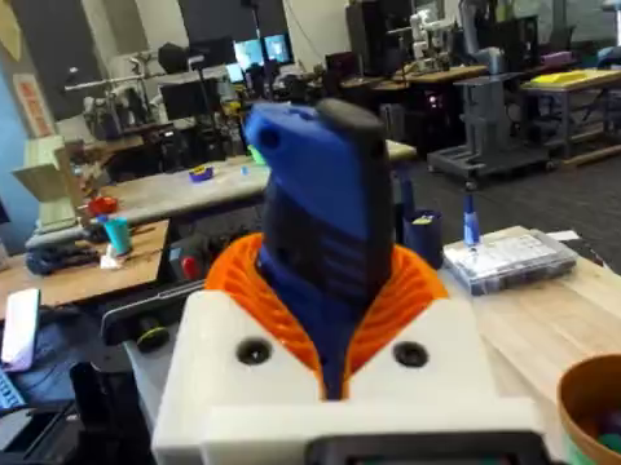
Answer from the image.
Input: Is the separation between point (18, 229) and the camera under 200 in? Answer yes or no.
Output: Yes
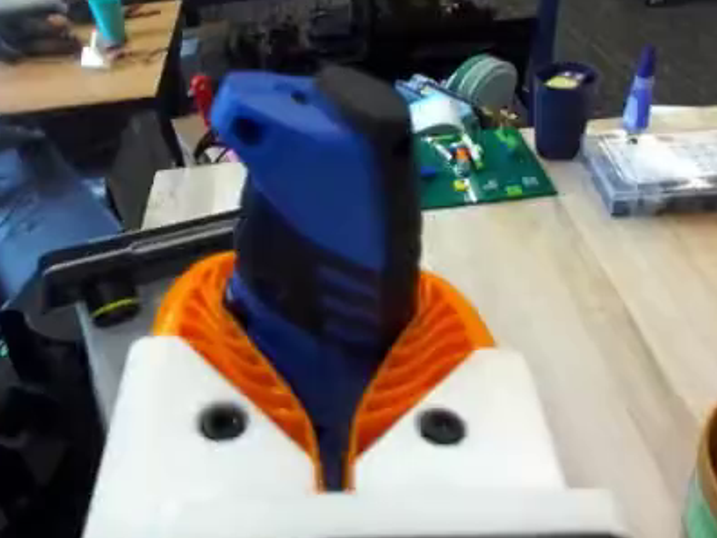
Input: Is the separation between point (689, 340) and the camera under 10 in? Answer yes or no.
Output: No
